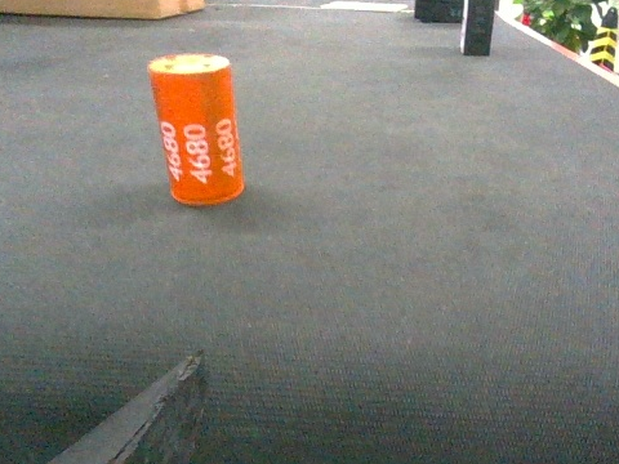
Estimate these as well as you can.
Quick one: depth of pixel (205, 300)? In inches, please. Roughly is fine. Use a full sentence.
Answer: Relative to the camera, pixel (205, 300) sits at a depth of 9 inches.
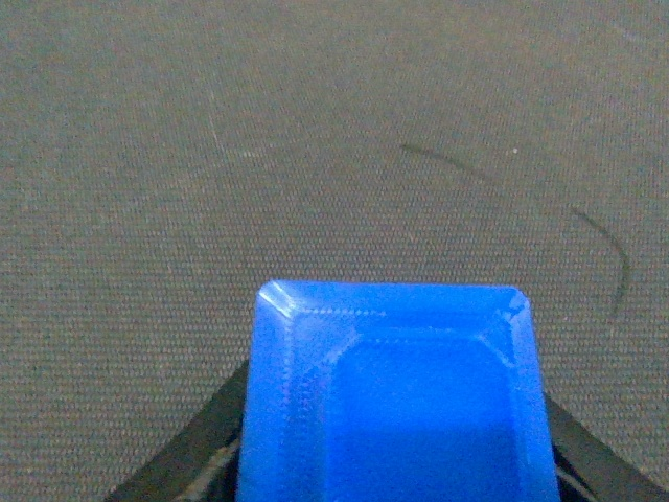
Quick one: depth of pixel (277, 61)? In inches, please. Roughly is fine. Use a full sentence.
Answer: Relative to the camera, pixel (277, 61) sits at a depth of 7 inches.
